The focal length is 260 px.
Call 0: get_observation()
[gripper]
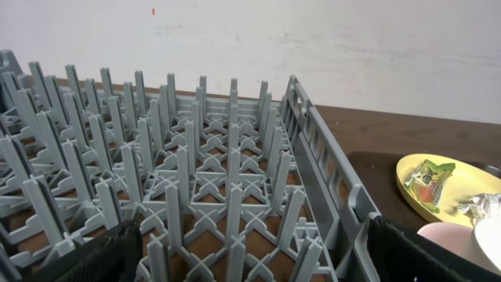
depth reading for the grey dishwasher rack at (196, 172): 34 centimeters
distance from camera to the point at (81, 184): 27 centimeters
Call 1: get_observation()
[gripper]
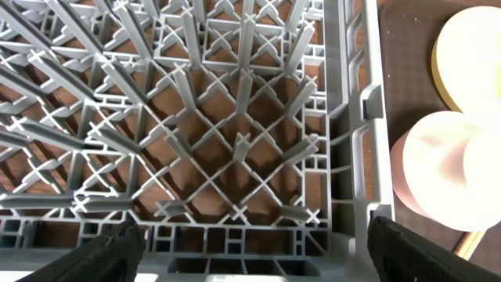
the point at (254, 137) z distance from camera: 28 centimeters
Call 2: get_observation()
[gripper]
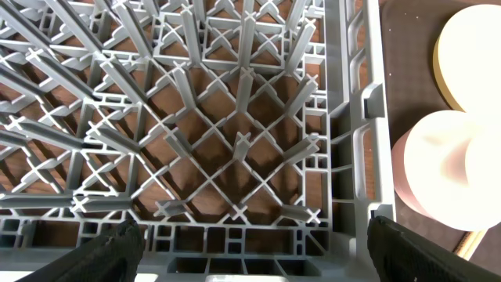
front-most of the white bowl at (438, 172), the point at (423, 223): The white bowl at (438, 172)
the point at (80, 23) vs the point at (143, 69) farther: The point at (143, 69)
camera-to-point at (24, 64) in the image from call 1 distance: 28 centimeters
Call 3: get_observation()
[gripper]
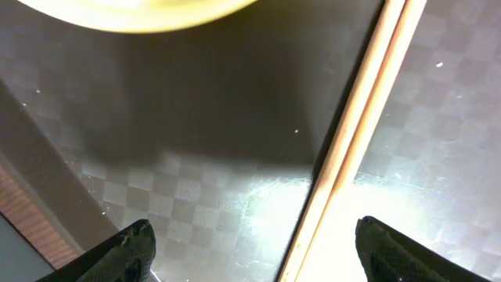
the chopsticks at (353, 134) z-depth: 12 centimeters
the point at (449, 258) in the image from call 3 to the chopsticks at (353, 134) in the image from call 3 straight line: 9 centimeters
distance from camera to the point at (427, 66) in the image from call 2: 33 centimeters
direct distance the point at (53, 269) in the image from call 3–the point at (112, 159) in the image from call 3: 8 centimeters
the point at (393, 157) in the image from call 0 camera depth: 44 centimeters
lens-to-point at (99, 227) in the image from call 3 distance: 14 centimeters
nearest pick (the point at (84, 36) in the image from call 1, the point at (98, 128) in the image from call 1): The point at (98, 128) in the image from call 1
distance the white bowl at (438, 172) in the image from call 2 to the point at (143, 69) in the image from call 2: 31 centimeters
